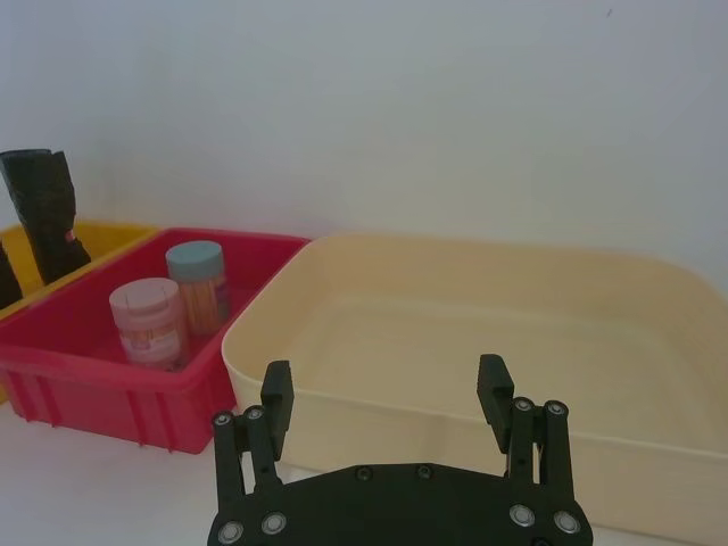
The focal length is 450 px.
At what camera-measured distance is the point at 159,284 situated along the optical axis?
338 mm

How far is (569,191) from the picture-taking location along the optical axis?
0.41 meters

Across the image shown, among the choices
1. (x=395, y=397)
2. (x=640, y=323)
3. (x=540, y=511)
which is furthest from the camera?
(x=640, y=323)

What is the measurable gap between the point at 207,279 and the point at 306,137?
173mm

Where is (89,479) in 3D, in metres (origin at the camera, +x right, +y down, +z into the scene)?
(-0.178, 0.133, 0.285)

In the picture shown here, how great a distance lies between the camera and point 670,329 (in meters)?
0.40

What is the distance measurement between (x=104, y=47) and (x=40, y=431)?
0.37 meters

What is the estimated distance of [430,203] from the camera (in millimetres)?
453

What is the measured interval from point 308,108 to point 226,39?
3.93 inches

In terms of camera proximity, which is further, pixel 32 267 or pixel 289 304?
pixel 32 267

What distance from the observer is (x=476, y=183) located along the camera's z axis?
17.08 inches

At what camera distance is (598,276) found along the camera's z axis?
42.7cm

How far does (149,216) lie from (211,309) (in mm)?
196

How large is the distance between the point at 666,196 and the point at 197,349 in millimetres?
439

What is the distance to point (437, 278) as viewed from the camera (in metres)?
0.47

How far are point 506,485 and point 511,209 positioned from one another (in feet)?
1.20

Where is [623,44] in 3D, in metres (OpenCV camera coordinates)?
(0.207, -0.184, 0.356)

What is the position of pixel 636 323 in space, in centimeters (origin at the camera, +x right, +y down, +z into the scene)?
(25.8, 4.8, 42.3)

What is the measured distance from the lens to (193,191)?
0.50 meters

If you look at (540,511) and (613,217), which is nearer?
(540,511)

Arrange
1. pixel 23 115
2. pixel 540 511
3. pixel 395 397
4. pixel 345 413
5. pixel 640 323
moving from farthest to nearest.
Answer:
pixel 23 115 > pixel 640 323 > pixel 395 397 > pixel 345 413 > pixel 540 511

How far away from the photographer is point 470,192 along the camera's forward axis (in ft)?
1.44
